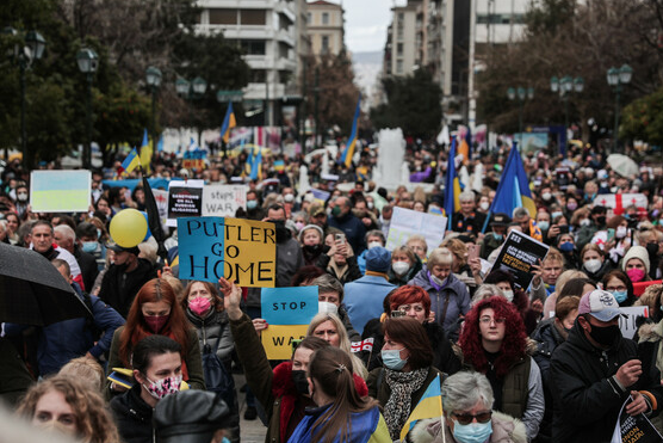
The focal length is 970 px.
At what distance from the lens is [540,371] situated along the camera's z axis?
17.9 feet

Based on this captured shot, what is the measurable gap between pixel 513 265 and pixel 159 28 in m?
42.2

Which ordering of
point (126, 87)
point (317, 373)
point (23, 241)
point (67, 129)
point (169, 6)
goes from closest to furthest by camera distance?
point (317, 373)
point (23, 241)
point (67, 129)
point (126, 87)
point (169, 6)

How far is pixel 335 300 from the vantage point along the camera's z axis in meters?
6.89

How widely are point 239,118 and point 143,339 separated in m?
57.4

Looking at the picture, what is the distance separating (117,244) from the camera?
7858 mm

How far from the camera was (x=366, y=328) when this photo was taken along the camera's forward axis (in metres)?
6.56

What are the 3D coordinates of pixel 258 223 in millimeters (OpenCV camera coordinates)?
(-473, 15, 6262)

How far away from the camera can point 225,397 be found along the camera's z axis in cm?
553

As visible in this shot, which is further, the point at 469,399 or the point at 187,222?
the point at 187,222

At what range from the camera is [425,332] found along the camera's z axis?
16.5 ft

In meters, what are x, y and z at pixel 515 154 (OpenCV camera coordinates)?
(2.84, -1.03, 14.94)

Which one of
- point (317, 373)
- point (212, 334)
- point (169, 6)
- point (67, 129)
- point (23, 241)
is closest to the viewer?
point (317, 373)

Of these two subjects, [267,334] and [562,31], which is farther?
[562,31]

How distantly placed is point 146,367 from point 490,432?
1520mm

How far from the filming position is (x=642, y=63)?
141 feet

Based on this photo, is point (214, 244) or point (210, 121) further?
point (210, 121)

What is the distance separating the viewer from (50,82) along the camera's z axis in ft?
91.9

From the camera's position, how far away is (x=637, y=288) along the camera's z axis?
8.45 metres

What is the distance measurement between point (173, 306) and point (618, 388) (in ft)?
7.85

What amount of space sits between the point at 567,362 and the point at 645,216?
9.57m

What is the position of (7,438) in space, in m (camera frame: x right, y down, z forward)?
(-0.50, 0.33, 1.50)

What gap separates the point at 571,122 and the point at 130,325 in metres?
58.1
